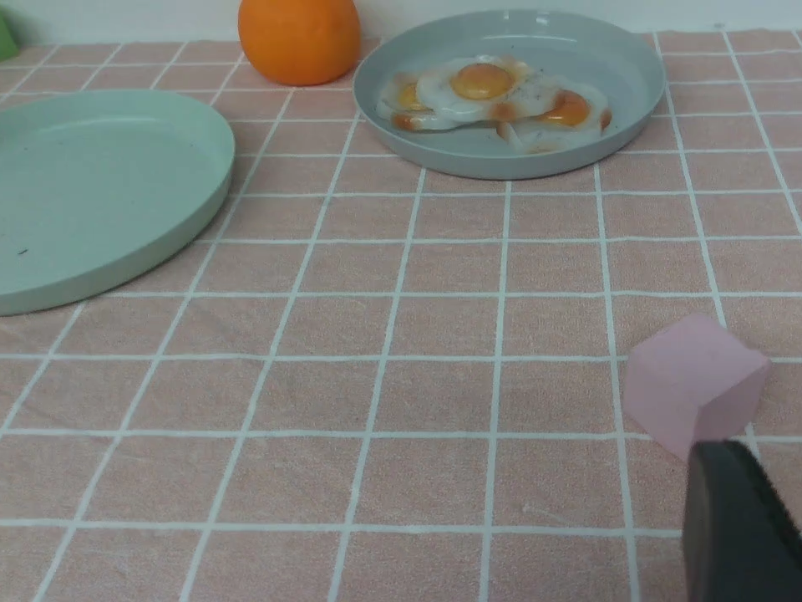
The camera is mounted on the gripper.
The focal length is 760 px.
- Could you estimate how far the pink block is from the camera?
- It's about 25.7 cm away.
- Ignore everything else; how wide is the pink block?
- Close to 5.2 cm.
